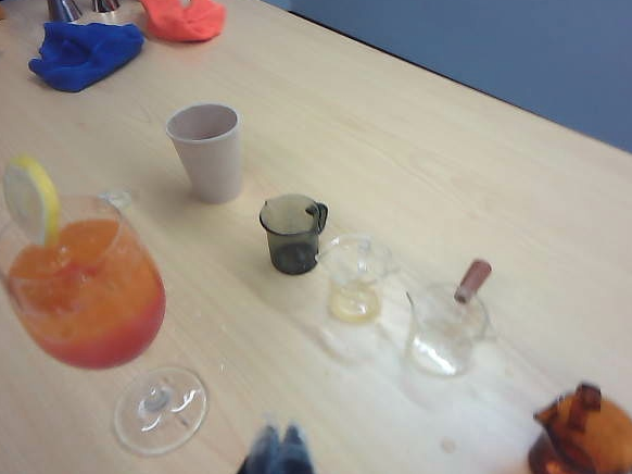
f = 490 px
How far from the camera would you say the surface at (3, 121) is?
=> 712 mm.
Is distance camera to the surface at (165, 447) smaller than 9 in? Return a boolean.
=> False
